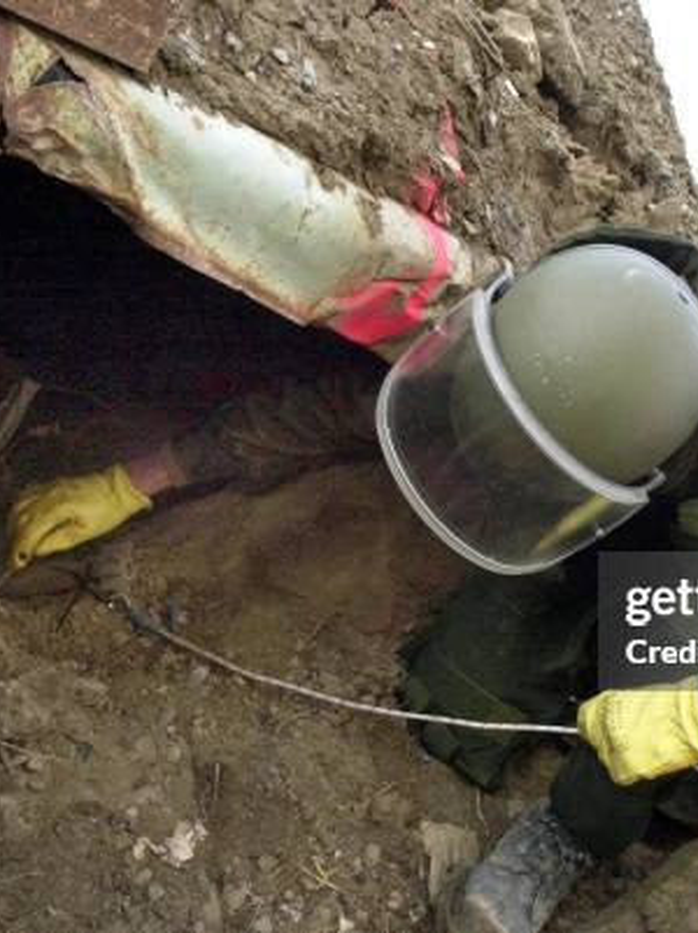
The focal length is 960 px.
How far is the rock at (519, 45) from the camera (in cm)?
364.8
